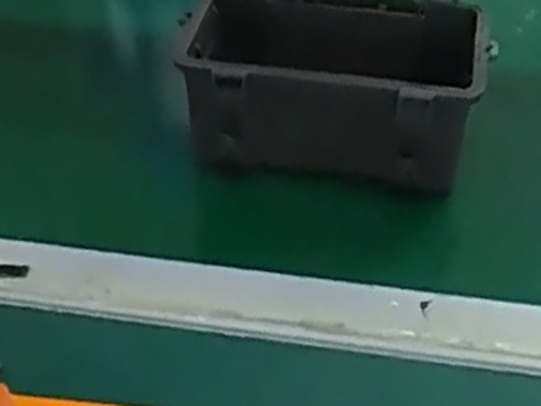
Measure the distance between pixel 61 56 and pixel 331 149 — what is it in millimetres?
263

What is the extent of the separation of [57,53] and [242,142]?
0.717 feet

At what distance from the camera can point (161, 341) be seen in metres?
0.46

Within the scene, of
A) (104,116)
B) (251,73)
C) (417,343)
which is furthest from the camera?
(104,116)

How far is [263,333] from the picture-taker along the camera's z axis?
444 mm

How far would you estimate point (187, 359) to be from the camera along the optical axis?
0.46 meters

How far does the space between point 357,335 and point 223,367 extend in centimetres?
7.1

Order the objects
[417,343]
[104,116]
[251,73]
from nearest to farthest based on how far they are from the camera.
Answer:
[417,343]
[251,73]
[104,116]

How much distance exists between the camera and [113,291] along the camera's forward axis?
18.27 inches

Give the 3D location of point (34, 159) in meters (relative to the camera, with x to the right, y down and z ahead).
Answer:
(-0.182, -0.033, 0.690)

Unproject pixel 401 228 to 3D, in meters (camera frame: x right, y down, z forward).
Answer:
(0.082, 0.016, 0.541)

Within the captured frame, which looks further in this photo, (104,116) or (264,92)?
(104,116)

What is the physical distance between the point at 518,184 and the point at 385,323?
0.20 m

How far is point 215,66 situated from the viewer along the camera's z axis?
0.48 m

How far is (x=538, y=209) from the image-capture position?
59.9cm

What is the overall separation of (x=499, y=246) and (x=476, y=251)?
0.02 metres

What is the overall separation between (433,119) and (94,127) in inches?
12.24

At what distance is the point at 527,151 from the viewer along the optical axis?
0.59 meters

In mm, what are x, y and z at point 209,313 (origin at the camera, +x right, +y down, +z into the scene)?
(-31, 56, 451)

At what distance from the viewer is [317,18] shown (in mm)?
537

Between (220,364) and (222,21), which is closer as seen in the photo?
(220,364)

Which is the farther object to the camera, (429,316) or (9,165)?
(9,165)

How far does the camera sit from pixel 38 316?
0.46m
